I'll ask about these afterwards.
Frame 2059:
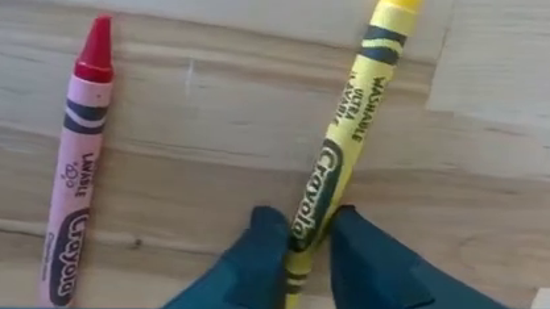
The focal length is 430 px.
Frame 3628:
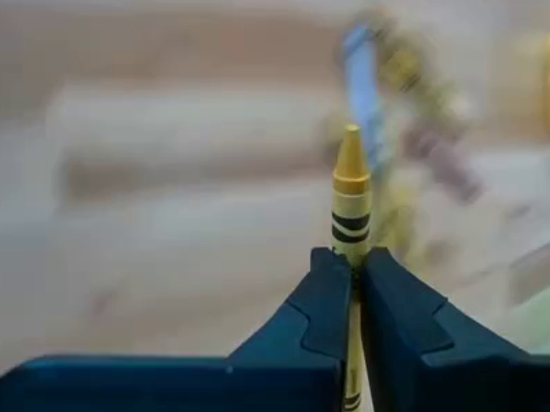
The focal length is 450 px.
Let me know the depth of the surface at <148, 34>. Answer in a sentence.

Relative to the camera, the surface at <148, 34> sits at a depth of 18.9 cm.

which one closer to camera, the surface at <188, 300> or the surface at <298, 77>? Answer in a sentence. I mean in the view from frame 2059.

From the camera's viewpoint, the closer of the surface at <188, 300> and the surface at <298, 77> is the surface at <188, 300>.

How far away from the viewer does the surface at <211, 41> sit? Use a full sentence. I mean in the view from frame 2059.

The distance from the camera to the surface at <211, 41> comes out to 8.9 cm.

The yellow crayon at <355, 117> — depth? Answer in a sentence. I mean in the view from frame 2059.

By my estimate, the yellow crayon at <355, 117> is 9.2 cm from the camera.

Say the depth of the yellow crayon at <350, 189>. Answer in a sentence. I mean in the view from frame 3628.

By my estimate, the yellow crayon at <350, 189> is 9.3 cm from the camera.

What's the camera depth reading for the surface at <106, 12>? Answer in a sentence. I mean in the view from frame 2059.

The image puts the surface at <106, 12> at a depth of 8.6 cm.

